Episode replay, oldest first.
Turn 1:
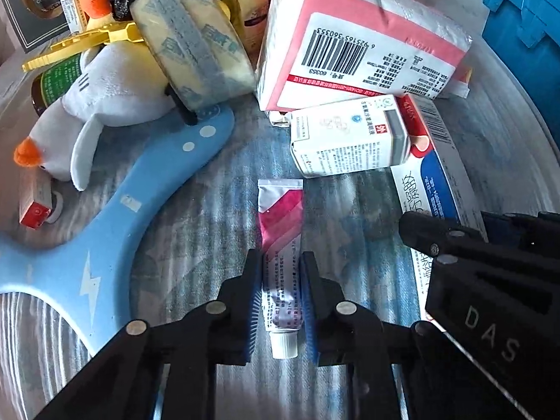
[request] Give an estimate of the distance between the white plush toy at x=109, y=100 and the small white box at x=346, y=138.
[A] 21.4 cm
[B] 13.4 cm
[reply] B
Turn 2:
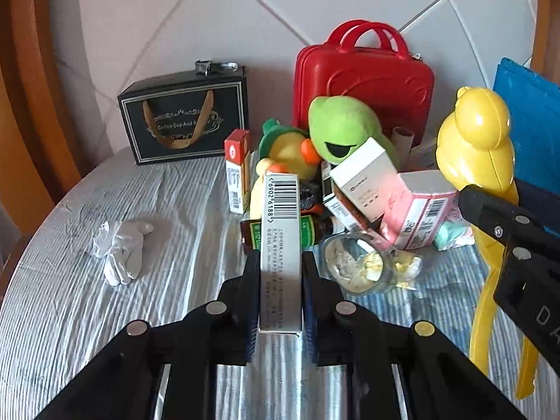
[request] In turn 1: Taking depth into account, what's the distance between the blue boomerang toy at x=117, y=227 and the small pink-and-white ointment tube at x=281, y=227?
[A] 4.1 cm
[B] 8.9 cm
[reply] B
